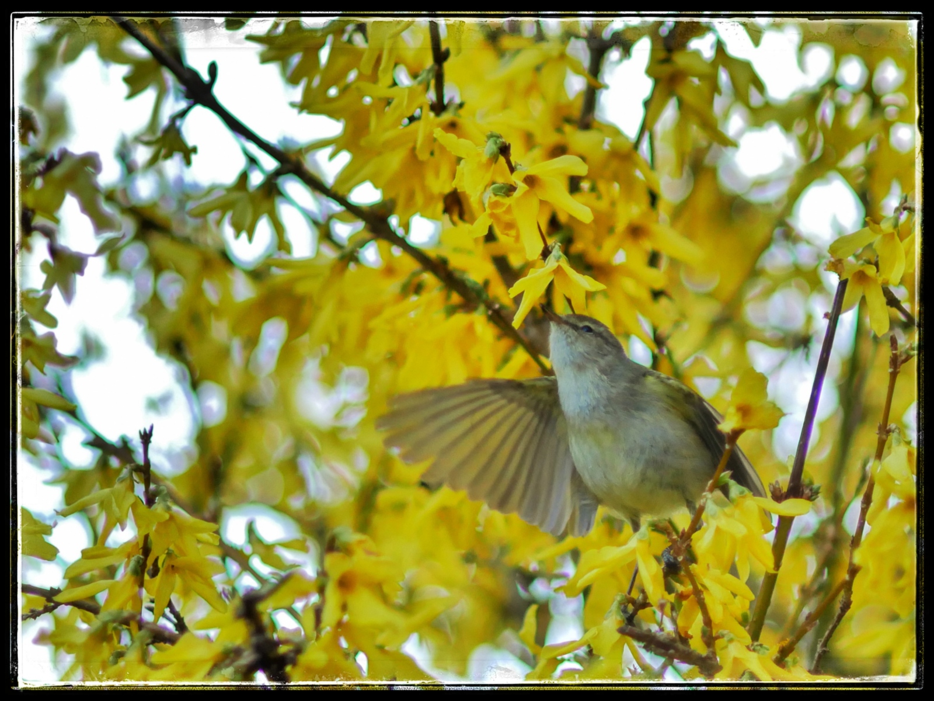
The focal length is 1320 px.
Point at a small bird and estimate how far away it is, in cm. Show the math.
Location: (570, 436)
Edge pixels: (376, 424), (738, 447)
Size in the image = sqrt((738 - 376)^2 + (447 - 424)^2) = 363 px
True size ≈ 13.0 cm
Depth = focal length * true size / size in the image = 1320 * 13.0 / 363 = 47.3 cm
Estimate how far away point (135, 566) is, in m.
0.424
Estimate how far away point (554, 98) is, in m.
0.468
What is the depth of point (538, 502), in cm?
48.6
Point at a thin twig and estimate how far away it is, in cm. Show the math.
Location: (317, 185)
Edge pixels: (115, 21), (549, 368)
Size in the image = sqrt((549 - 115)^2 + (368 - 21)^2) = 556 px
True size ≈ 19.5 cm
Depth = focal length * true size / size in the image = 1320 * 19.5 / 556 = 46.3 cm
